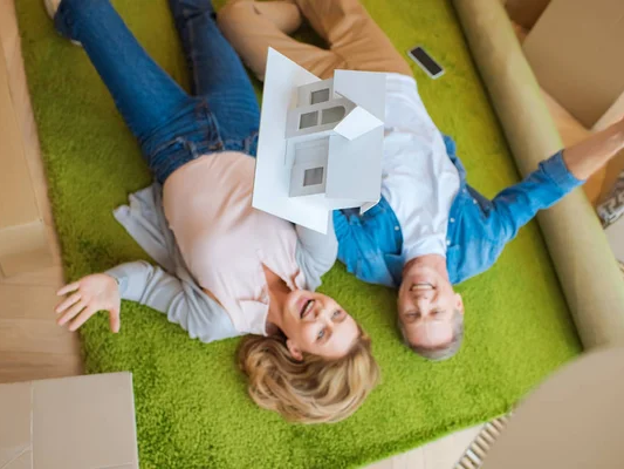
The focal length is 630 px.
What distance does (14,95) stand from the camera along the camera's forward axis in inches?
56.1

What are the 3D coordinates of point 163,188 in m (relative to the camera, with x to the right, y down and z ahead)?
(-0.31, -0.10, 1.33)

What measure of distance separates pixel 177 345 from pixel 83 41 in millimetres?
674

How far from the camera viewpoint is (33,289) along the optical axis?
132cm

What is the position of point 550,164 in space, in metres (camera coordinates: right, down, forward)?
(0.54, -0.16, 1.43)

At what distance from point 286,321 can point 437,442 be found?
1.60ft

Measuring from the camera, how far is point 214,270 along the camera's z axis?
1.25 meters

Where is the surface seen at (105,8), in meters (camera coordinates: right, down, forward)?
(-0.43, -0.47, 1.32)

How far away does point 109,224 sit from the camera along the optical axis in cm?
140

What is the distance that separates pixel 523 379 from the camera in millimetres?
1545

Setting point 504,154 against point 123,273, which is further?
point 504,154

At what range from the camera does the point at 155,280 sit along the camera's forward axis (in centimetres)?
130

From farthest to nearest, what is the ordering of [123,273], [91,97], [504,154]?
1. [504,154]
2. [91,97]
3. [123,273]

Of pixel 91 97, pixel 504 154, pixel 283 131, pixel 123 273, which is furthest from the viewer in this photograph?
pixel 504 154

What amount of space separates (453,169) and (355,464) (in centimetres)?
71

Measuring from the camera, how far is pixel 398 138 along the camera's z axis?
147 centimetres

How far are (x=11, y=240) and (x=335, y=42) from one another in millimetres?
929

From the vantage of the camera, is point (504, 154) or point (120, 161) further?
point (504, 154)

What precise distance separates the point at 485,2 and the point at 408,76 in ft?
1.52

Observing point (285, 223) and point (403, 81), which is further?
point (403, 81)

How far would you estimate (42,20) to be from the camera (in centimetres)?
150

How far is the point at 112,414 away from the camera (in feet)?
3.32

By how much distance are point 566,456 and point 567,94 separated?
174cm
